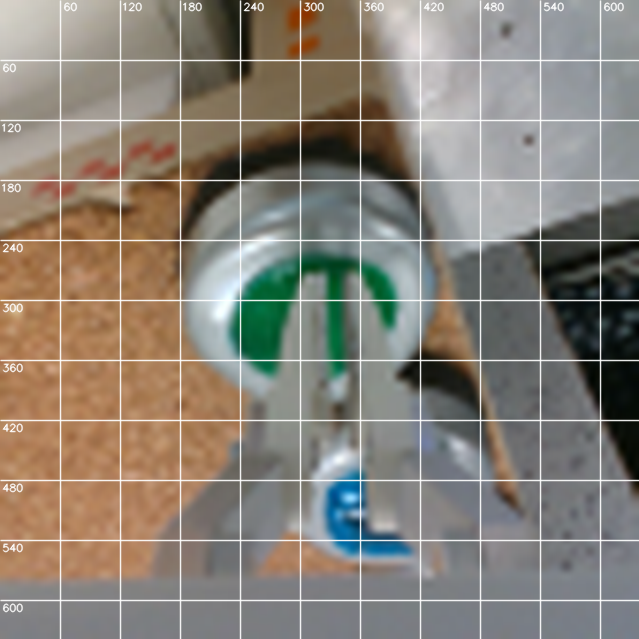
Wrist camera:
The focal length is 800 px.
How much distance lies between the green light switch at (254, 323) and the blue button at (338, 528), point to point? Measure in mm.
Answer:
Roughly 86 mm.
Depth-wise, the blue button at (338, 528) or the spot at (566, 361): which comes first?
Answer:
The blue button at (338, 528).
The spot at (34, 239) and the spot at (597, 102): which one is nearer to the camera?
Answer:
The spot at (34, 239).
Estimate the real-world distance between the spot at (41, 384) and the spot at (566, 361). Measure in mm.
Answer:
Roughly 1170 mm.
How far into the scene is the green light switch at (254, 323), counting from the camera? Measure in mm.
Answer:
Roughly 205 mm.
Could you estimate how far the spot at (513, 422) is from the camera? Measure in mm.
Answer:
Roughly 1276 mm.
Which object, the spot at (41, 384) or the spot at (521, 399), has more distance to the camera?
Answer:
The spot at (521, 399).
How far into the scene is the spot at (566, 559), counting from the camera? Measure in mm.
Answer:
Roughly 1100 mm.
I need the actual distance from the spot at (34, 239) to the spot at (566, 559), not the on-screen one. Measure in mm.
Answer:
Roughly 1031 mm.
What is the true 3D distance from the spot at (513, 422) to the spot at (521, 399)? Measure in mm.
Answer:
Roughly 46 mm.
